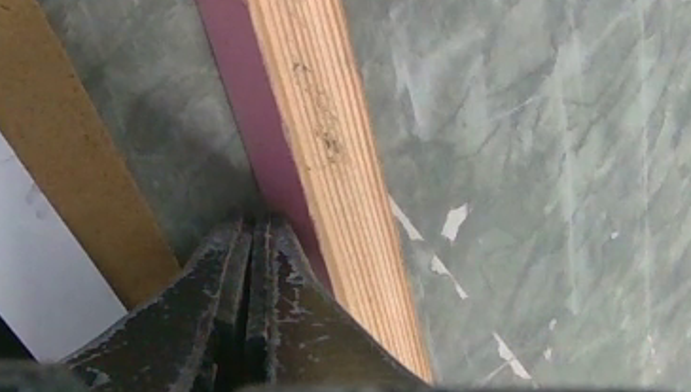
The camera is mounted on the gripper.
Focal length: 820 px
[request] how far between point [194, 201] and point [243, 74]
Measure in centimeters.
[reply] My estimate is 2.5cm.
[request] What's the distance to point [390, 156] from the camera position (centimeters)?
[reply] Roughly 16.8cm.
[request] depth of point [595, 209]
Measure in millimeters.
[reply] The depth is 215mm.
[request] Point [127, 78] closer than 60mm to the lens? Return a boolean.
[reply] false
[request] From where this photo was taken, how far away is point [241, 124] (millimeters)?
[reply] 144mm, roughly.
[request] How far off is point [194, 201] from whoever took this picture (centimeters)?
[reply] About 14.5cm.
